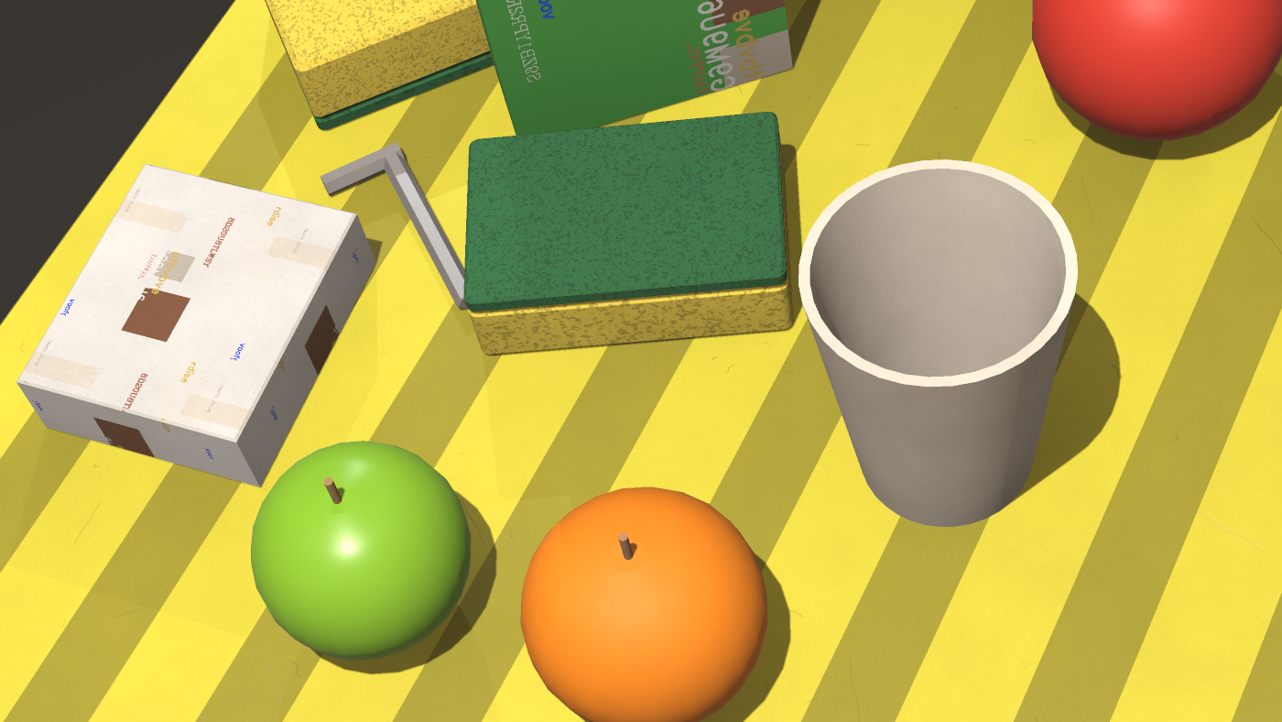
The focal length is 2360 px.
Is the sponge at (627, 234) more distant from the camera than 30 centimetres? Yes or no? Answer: yes
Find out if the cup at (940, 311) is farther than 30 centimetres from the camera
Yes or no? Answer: yes
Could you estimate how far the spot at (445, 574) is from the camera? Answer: 64.9 centimetres
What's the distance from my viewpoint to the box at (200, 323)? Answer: 71.7 centimetres
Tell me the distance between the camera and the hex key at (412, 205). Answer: 75.9 centimetres
